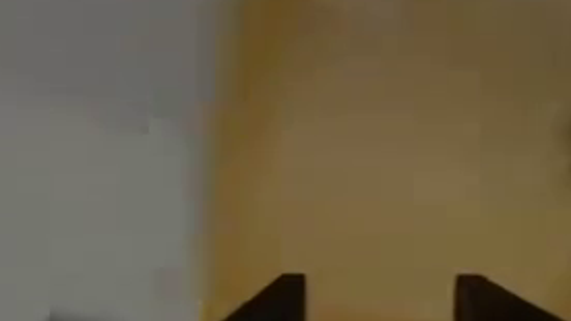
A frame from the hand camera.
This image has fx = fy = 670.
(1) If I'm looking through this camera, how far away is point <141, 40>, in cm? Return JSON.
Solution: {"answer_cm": 14.6}
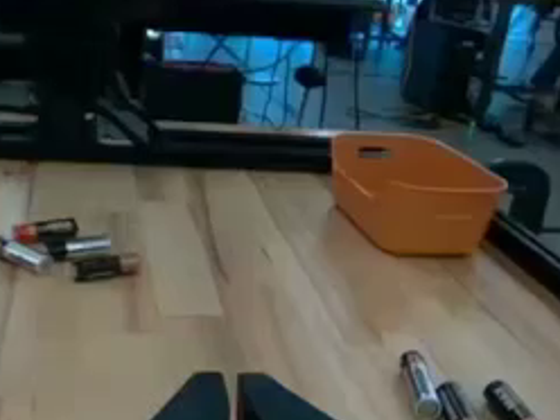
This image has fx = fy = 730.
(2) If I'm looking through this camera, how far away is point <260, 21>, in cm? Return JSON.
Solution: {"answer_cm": 109.2}
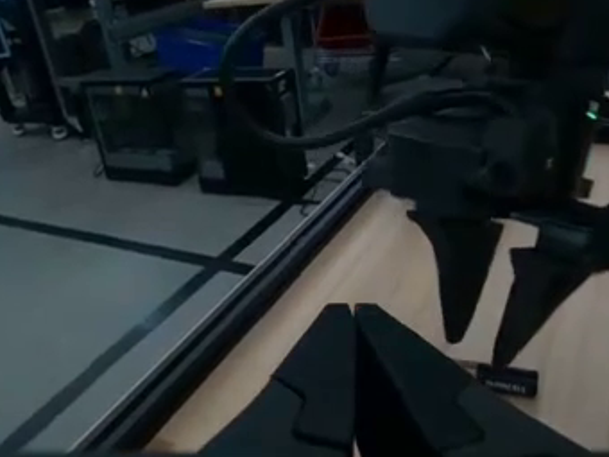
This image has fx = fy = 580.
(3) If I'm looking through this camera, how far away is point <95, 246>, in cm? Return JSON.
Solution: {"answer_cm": 236.6}
